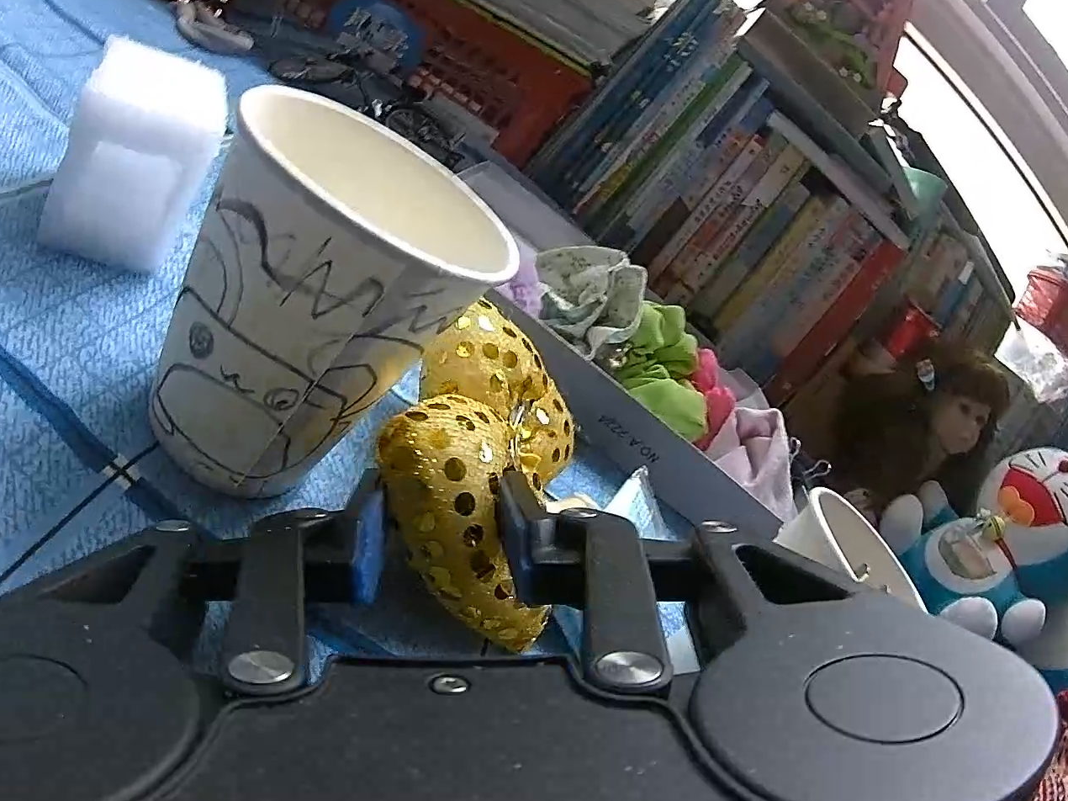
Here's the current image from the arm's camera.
**Question:** Scanning the image from left to right, is the gold sequin bow at (470,477) passed before the white foam block at (134,173)?
**Answer:** no

**Question:** Suppose I mirror this picture across its horizontal axis. Would the white foam block at (134,173) then appear on the right or left?
**Answer:** left

**Question:** If a grasp were aimed at the exact centre of this view, on which side of the drawn-on paper cup at (319,308) would the gripper close, right or left?
**Answer:** right

**Question:** Would the white foam block at (134,173) have a smaller row number than the drawn-on paper cup at (319,308) in an image array where row 0 is the top?
**Answer:** yes

